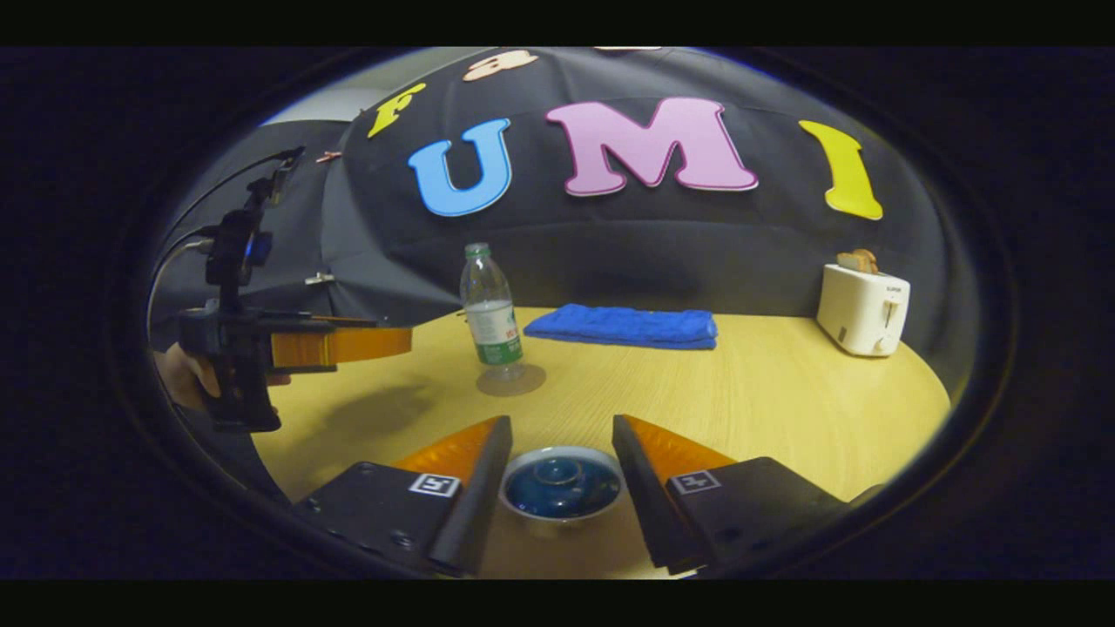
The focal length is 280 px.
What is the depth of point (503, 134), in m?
0.500
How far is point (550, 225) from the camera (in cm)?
58.7
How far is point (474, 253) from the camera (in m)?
0.338
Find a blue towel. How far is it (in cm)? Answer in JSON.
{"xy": [602, 325], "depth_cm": 53.7}
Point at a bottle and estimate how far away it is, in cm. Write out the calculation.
Position in the image: (485, 290)
Edges: (467, 318), (513, 306)
Span in the image = sqrt((513 - 467)^2 + (318 - 306)^2) = 48 px
True span: about 6.4 cm
Depth = focal length * true span / span in the image = 280 * 6.4 / 48 = 37.3 cm
